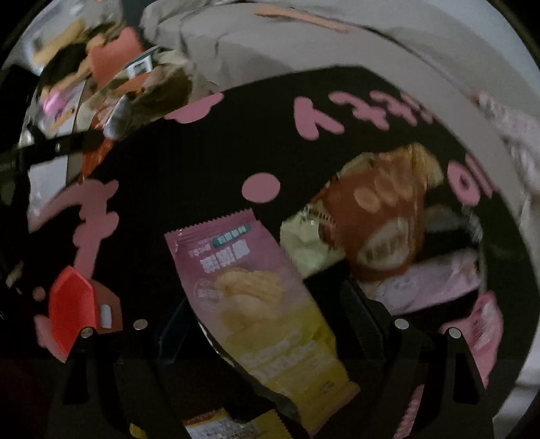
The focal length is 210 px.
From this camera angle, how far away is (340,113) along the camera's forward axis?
191 millimetres

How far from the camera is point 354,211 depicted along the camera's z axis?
109 millimetres

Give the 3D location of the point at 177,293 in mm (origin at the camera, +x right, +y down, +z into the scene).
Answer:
(-60, 43, 121)

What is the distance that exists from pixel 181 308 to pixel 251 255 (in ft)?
0.16

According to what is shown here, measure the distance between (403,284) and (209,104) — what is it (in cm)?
25.3

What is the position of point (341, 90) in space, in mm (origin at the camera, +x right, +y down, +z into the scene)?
(90, -175, 215)

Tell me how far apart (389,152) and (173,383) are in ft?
0.84

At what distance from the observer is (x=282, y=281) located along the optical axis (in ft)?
0.35

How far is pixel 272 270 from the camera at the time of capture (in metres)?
0.11

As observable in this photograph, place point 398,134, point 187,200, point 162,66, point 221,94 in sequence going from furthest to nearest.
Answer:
point 162,66 → point 221,94 → point 398,134 → point 187,200

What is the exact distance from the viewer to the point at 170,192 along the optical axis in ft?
0.51

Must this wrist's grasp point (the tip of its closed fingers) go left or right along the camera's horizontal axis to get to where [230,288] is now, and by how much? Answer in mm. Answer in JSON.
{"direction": "left", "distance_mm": 22}

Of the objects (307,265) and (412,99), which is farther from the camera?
(412,99)

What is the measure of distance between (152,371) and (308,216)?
0.11 m

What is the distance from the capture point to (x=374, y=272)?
0.10 meters

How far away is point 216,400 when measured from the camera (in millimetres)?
91

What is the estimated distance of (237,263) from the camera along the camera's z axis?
112 millimetres

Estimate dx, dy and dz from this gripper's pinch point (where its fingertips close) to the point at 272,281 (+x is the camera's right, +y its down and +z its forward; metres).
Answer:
(0.000, -0.008, -0.022)

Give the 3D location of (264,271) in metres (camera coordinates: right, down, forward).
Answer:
(-0.003, 0.024, 0.110)

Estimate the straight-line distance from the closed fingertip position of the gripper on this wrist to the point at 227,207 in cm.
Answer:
6.1

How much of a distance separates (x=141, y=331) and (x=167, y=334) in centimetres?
1.2

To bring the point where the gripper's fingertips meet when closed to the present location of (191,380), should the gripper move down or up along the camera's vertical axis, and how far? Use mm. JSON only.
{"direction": "down", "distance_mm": 58}

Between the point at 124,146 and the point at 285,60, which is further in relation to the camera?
the point at 285,60

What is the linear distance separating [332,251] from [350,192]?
0.122ft

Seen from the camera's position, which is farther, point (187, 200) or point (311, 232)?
point (187, 200)

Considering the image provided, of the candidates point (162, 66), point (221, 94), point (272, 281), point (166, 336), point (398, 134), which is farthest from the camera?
point (162, 66)

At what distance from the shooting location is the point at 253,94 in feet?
0.69
